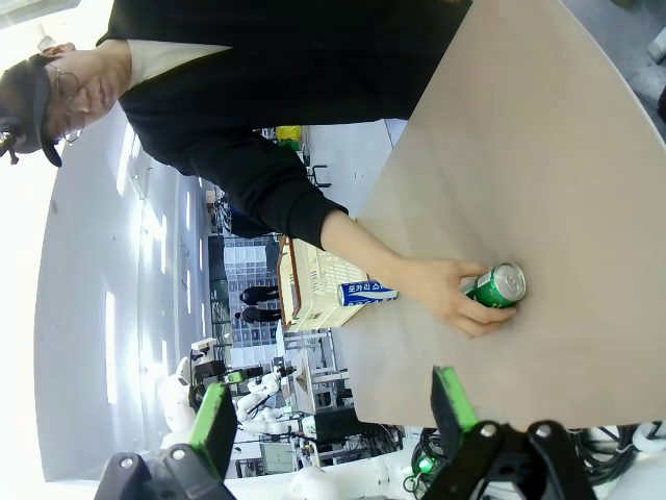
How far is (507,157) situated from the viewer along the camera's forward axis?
46.8 cm

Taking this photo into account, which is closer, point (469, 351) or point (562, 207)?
point (562, 207)

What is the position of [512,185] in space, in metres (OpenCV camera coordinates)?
(0.238, -0.097, 0.465)

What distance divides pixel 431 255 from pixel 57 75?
28.84 inches

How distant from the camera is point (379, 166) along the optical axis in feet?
10.649

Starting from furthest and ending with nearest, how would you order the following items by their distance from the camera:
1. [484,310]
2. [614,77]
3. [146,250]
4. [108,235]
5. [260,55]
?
[146,250] → [108,235] → [260,55] → [484,310] → [614,77]

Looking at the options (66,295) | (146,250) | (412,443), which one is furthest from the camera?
(146,250)

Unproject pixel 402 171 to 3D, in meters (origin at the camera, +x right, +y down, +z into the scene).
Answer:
(0.141, -0.186, 0.783)

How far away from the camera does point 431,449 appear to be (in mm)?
920

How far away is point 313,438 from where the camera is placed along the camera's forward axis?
8.971ft

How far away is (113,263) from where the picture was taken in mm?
3361

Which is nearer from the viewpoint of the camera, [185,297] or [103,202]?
[103,202]

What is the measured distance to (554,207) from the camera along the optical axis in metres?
0.397

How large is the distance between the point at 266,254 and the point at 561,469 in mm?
5652

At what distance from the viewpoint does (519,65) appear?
406 millimetres

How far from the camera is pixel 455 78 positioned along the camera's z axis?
1.810 feet

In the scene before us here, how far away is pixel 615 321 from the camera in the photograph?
1.032 feet

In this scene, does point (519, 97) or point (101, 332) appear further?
point (101, 332)

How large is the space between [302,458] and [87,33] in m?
4.271

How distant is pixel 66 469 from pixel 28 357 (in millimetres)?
939

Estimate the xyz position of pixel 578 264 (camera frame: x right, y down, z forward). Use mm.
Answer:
(275, 7, 366)

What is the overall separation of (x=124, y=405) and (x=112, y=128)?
2891 millimetres

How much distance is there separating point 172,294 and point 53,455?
300.4 cm
